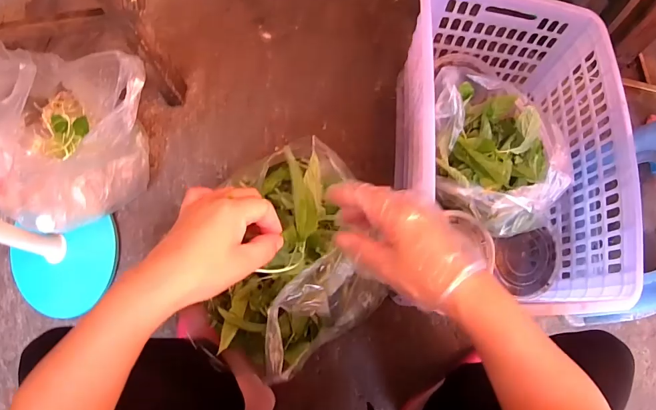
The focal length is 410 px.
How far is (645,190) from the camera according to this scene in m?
0.779

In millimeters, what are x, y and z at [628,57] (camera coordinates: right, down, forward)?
(747, -339, 757)

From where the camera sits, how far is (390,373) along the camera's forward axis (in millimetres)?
704

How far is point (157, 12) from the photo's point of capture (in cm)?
82.0

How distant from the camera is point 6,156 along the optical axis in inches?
22.31

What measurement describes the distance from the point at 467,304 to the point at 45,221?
2.020 ft

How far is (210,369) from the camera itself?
0.536 metres

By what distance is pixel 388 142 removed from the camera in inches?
31.42

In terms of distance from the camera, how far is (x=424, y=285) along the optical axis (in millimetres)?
304

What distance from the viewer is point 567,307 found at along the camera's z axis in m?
0.440

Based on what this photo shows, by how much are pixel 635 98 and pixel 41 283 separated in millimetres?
1457

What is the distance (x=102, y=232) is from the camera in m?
0.691

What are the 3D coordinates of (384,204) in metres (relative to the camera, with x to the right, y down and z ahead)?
(0.046, 0.000, 0.332)

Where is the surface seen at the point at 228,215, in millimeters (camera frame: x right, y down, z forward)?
(-73, 8, 296)

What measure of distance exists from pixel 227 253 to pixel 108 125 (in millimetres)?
328
